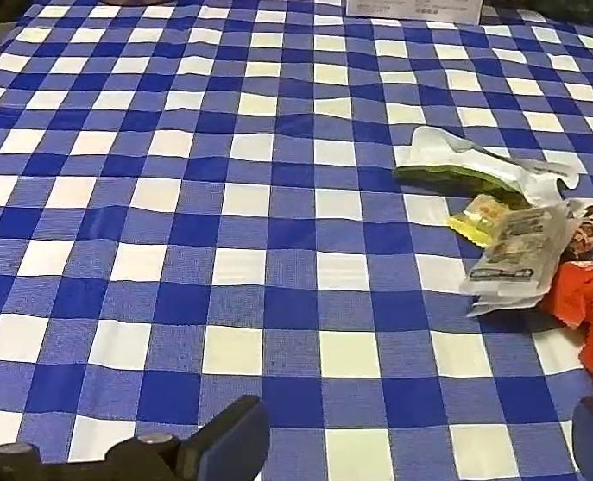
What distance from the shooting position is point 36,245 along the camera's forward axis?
13.66 inches

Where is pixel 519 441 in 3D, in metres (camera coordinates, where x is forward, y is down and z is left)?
(0.266, 0.091, -0.097)

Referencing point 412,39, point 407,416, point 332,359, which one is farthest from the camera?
point 412,39

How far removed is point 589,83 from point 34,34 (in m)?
0.511

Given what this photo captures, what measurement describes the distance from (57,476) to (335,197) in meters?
0.313

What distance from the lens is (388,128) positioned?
1.487 feet

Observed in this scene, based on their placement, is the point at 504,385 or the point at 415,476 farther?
the point at 504,385

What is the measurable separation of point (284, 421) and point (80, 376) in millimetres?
97

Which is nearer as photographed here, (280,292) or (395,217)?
(280,292)

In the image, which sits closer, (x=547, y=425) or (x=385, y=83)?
(x=547, y=425)

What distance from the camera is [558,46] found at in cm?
57.5

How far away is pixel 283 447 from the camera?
0.264 meters

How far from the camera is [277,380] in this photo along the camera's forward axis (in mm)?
290

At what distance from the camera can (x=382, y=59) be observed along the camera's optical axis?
1.748ft

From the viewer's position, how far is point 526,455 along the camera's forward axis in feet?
0.856

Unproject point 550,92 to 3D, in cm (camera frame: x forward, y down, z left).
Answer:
(50.8, -12.8, -21.3)

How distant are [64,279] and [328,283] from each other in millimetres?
142

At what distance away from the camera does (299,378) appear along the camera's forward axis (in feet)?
0.957

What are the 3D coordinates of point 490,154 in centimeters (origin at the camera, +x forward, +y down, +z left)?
(39.5, -5.6, -12.3)

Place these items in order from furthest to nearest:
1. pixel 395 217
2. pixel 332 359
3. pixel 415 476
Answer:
pixel 395 217 → pixel 332 359 → pixel 415 476

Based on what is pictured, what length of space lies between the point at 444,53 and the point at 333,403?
37.5cm

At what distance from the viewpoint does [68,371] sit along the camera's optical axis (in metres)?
0.286

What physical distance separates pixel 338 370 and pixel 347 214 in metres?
0.114
